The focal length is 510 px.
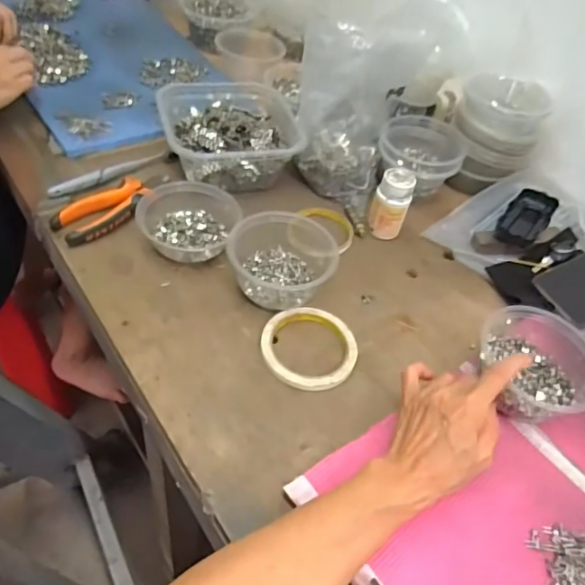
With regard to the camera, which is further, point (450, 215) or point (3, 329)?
point (3, 329)

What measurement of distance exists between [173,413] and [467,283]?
378 mm

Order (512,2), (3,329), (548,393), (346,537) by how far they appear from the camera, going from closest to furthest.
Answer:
1. (346,537)
2. (548,393)
3. (512,2)
4. (3,329)

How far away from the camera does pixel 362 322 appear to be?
1.871ft

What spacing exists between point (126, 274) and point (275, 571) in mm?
345

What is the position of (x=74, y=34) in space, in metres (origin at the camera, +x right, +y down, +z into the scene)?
(-0.373, -0.442, 0.881)

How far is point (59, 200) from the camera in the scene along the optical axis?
0.616 meters

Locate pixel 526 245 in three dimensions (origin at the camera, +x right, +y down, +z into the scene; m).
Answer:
(0.301, -0.061, 0.660)

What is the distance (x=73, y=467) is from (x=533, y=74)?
3.255ft

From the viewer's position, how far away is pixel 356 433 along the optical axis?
47.0cm

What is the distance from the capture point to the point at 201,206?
0.642m

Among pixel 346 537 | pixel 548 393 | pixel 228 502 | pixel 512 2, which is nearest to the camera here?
pixel 346 537

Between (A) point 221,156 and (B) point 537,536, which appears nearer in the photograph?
(B) point 537,536

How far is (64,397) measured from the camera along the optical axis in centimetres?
114.9

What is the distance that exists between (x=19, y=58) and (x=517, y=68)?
669 millimetres

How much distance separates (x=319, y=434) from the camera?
1.536 feet

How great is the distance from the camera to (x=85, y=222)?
594 millimetres

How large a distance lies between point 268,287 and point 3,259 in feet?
1.860

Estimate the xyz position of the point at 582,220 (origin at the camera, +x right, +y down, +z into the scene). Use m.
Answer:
(0.391, -0.097, 0.694)

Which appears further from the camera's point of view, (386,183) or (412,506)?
(386,183)

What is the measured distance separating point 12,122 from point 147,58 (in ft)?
0.886

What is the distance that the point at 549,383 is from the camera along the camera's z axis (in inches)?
20.04

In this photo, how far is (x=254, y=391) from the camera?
48.8 cm
